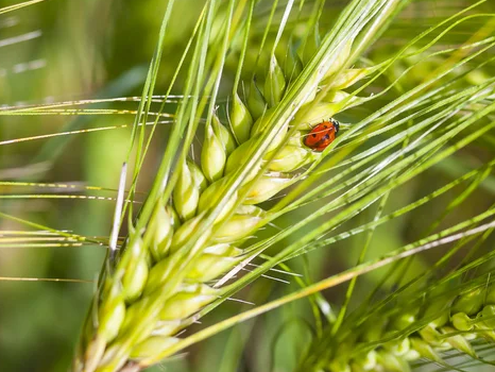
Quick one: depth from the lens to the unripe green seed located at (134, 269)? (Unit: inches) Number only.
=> 5
